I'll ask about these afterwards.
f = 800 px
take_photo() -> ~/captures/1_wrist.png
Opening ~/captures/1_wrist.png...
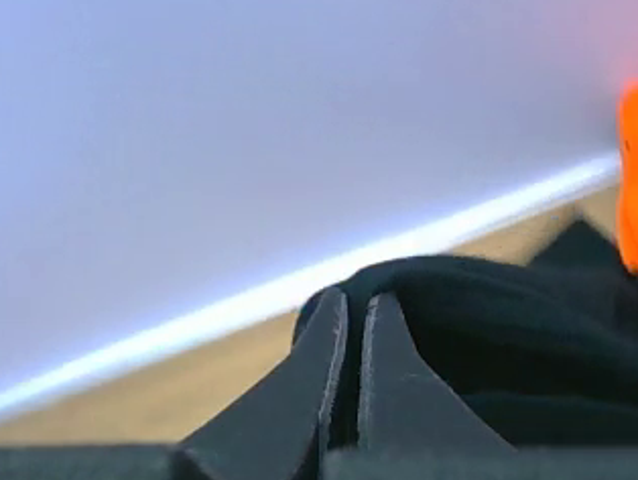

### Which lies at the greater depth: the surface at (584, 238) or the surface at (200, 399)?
The surface at (200, 399)

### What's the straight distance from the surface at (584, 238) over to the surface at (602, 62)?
6.0 in

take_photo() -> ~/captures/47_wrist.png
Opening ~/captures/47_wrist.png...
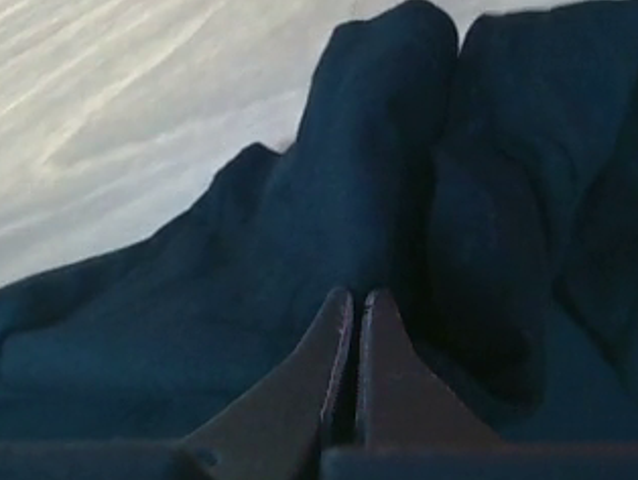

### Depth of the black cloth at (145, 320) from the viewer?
11.5 in

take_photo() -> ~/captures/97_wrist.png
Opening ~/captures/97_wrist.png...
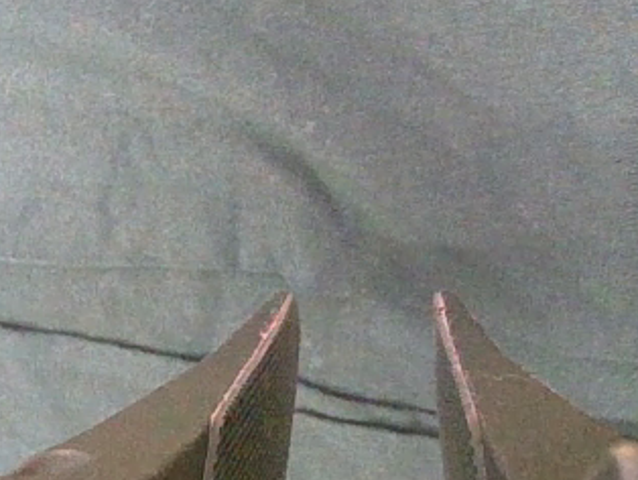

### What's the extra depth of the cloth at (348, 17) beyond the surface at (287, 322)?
1.5 in

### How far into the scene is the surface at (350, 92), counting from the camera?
7.0 in

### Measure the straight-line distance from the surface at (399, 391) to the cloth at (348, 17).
3.5 in

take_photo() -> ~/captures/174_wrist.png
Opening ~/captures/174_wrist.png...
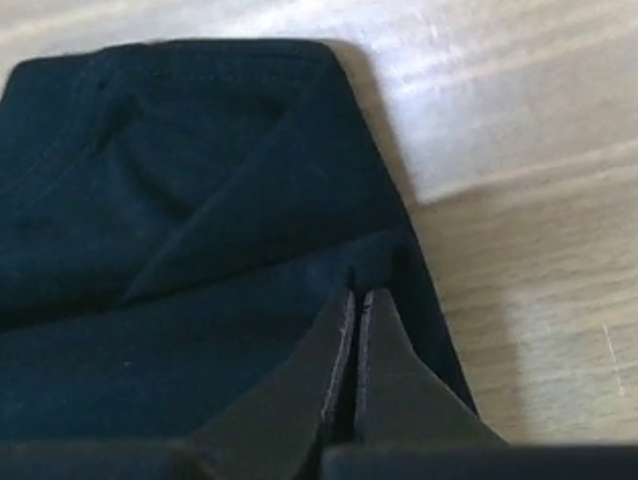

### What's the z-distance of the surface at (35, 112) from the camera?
8.5 in

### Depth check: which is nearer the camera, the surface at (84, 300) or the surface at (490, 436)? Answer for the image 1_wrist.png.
The surface at (490, 436)

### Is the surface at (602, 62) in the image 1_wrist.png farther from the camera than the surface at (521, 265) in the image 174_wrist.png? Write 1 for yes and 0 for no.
1

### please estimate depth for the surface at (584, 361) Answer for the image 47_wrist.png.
9.4 in

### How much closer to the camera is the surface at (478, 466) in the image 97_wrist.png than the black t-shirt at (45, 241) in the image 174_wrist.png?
5.7 in

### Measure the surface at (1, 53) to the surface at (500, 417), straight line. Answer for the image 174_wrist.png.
6.5 in

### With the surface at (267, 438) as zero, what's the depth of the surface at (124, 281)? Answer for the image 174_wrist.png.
5.0 in

